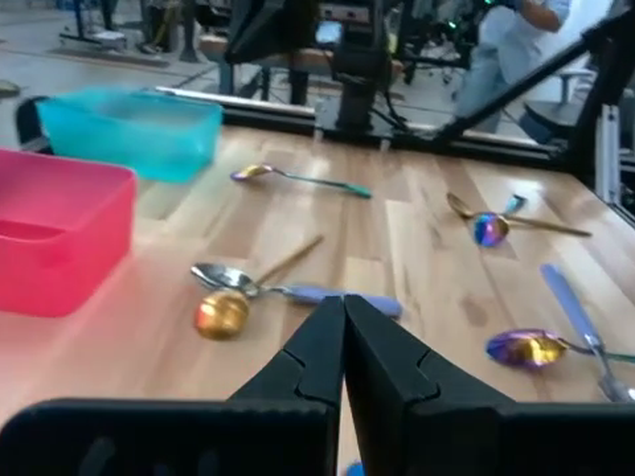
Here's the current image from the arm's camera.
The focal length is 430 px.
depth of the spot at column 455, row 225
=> 488 millimeters
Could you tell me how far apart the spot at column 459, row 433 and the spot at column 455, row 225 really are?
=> 466 millimeters
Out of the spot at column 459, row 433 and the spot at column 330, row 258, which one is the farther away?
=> the spot at column 330, row 258
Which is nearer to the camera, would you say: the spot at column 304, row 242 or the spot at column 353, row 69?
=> the spot at column 304, row 242
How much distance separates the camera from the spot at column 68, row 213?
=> 388 millimeters
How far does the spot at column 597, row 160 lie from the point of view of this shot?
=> 640 millimeters
